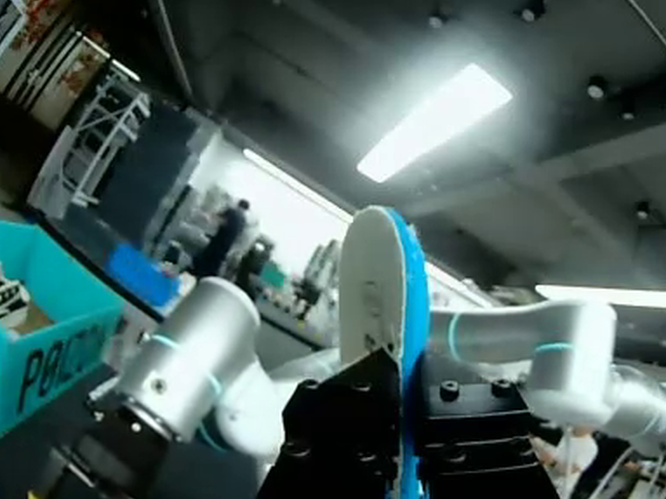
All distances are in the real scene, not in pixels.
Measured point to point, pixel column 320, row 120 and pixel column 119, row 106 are 7.6 feet apart.
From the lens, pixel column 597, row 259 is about 10.0 feet away.
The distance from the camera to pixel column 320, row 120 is 12.3 feet.
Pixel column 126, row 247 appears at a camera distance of 4.7 feet.
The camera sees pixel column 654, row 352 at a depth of 11.7 feet.
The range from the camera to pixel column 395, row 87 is 8.7 feet.
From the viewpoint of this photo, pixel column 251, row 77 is 12.1 feet away.
